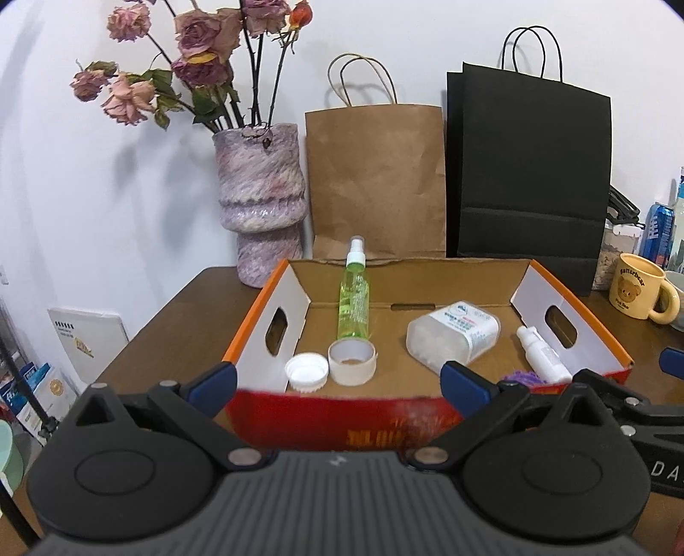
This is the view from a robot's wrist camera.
Estimate how far from the lens the point at (567,96) is.
(A) 302 mm
(B) 193 mm
Answer: A
Which has the lower depth value, the point at (381,378) or the point at (438,282)?
(A) the point at (438,282)
(B) the point at (381,378)
Answer: B
What's the distance from my viewpoint to the point at (69,346)?
(A) 1326 mm
(B) 807 mm
(C) 492 mm
(D) 2176 mm
Answer: B
Guess how far the point at (514,334) is from the lens.
(A) 547 mm
(B) 343 mm
Answer: B
How much distance separates the camera from the point at (280,206)?
(A) 424 mm
(B) 113 mm
(C) 175 mm
(D) 273 mm
Answer: A
I'd like the distance from the camera to the point at (120,208).
(A) 303 mm
(B) 573 mm
Answer: B
